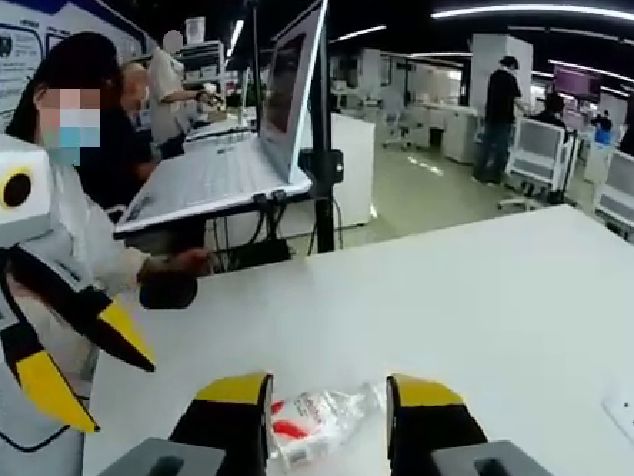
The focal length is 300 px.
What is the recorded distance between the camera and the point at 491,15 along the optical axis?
333.7cm

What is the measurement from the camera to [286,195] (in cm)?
36.7

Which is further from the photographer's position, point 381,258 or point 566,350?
point 381,258

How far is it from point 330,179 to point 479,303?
1.069 ft

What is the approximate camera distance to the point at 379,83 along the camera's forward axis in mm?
4881

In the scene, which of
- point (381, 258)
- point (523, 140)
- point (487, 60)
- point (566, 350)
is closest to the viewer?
point (566, 350)

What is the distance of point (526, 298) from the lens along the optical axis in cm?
38.1

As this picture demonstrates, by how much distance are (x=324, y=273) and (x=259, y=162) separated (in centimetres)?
20.9

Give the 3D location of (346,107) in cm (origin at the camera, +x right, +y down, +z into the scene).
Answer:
(50.5, -229.2, 495.3)

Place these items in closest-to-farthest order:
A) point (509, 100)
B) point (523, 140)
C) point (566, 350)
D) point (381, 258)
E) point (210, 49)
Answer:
point (566, 350) → point (381, 258) → point (523, 140) → point (509, 100) → point (210, 49)

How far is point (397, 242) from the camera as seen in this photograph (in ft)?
1.766

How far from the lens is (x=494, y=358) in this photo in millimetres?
297

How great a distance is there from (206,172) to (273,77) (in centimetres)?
23.5

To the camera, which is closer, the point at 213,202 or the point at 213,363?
the point at 213,363

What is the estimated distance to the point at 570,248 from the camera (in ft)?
1.629

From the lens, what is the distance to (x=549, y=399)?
0.747 feet

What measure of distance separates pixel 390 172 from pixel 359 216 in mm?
1442

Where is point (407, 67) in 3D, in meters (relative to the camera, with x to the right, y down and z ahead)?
(1.571, -3.005, 4.534)

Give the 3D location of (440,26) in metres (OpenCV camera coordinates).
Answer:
(2.193, -3.849, 4.127)

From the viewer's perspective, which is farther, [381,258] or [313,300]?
[381,258]

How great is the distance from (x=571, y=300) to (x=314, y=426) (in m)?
0.454

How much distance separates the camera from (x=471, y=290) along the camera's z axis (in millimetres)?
409

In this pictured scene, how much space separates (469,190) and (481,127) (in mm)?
983
